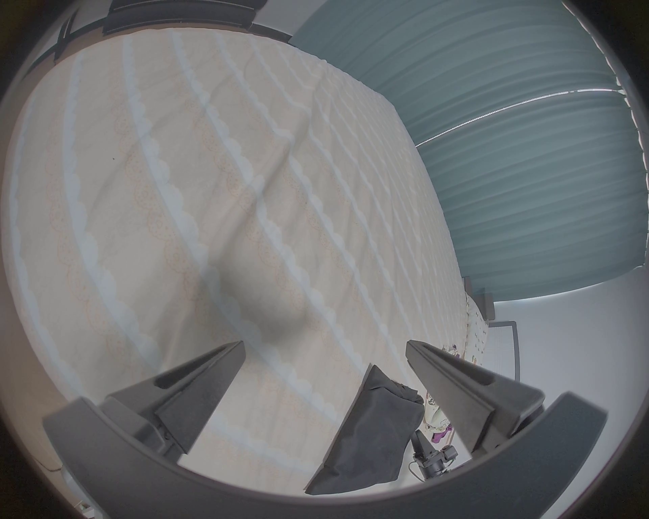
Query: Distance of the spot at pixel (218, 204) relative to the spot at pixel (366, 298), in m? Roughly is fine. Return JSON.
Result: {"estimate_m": 0.22}
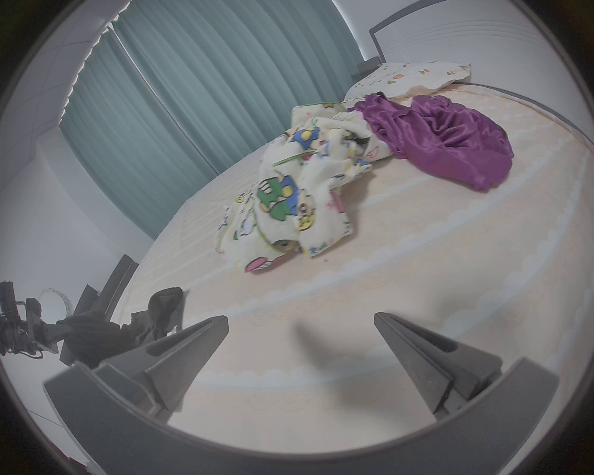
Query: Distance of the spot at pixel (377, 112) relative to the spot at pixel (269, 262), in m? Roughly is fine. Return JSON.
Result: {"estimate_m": 0.29}
